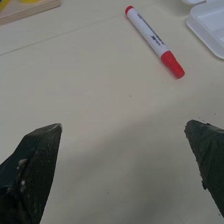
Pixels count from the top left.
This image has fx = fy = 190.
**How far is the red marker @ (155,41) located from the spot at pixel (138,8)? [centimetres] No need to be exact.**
around 8 cm

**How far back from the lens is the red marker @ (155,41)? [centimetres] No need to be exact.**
around 22 cm

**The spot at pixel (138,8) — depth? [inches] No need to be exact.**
around 10 in

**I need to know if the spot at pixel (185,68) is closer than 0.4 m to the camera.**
yes

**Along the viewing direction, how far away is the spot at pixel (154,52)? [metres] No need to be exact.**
around 0.22 m

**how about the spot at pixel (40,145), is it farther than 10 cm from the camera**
no

